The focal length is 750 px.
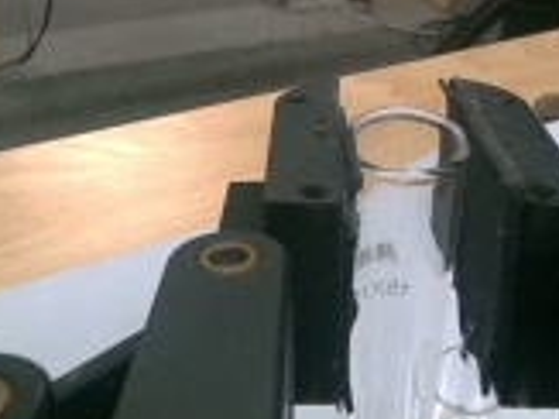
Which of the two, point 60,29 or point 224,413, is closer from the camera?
point 224,413

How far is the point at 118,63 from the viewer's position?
5.257 feet

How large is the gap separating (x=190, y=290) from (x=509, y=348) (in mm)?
37

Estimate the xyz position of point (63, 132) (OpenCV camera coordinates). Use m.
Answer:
(-0.406, -0.148, 1.422)

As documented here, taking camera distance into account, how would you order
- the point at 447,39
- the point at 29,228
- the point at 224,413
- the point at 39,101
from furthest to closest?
the point at 447,39 > the point at 39,101 > the point at 29,228 > the point at 224,413

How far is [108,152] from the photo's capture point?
0.375 m

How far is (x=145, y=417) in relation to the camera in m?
0.056

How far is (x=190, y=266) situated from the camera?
0.074m

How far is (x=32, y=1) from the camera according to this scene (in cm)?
163.6

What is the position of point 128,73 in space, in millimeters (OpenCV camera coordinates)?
(-318, -289, 1577)

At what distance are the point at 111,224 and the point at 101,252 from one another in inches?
0.69

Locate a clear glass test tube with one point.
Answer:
(389,252)

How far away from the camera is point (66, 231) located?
0.334 m

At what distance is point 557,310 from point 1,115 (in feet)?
4.878

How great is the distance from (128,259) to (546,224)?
239 mm

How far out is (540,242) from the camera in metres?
0.078

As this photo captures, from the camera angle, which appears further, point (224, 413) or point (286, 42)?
point (286, 42)

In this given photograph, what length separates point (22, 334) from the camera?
0.269 meters
